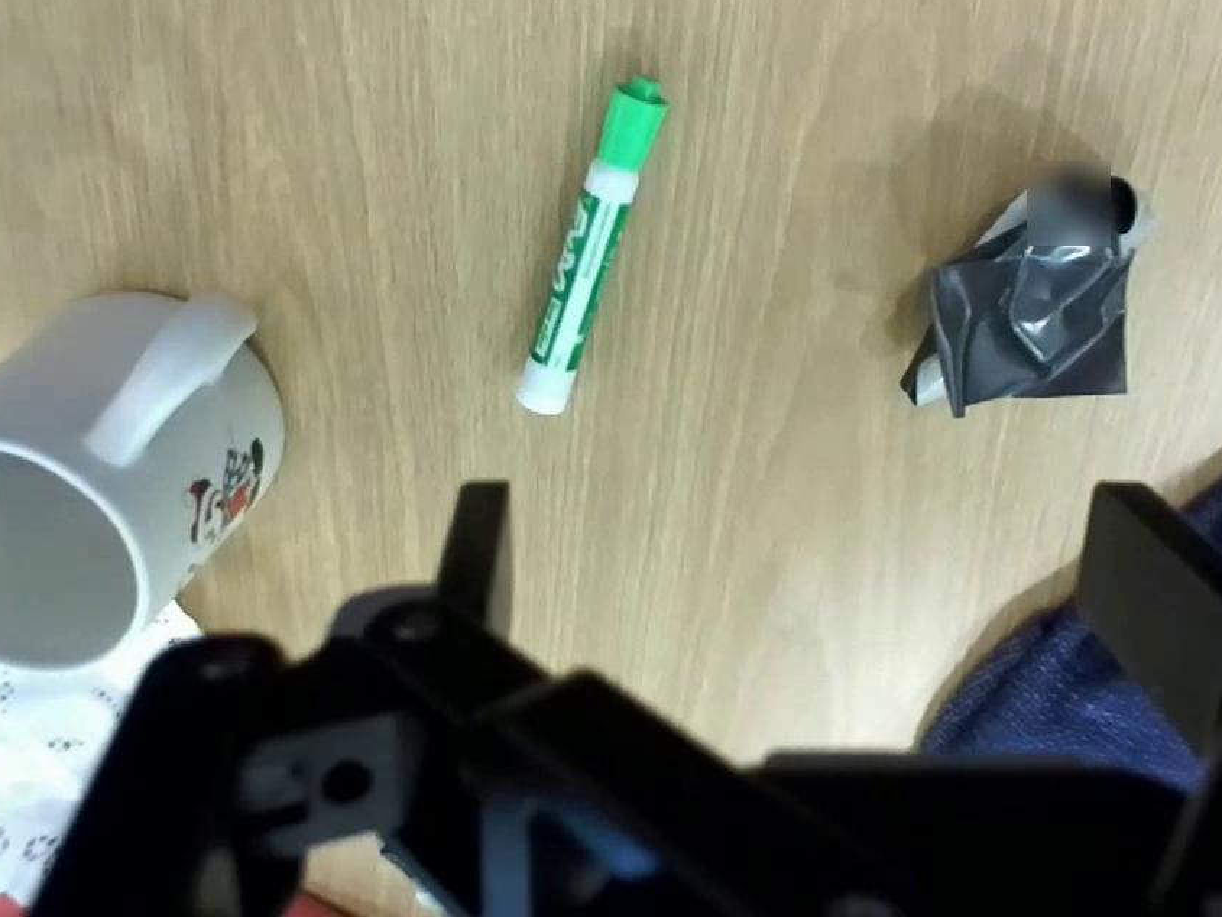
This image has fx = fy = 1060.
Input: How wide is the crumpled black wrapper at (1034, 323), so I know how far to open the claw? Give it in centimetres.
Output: Roughly 6.0 centimetres.
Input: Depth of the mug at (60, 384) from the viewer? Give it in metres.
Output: Roughly 0.315 metres.
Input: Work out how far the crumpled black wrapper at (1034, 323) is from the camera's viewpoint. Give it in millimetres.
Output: Roughly 327 millimetres.
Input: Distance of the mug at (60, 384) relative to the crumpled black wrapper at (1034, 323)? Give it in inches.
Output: Roughly 11.6 inches.
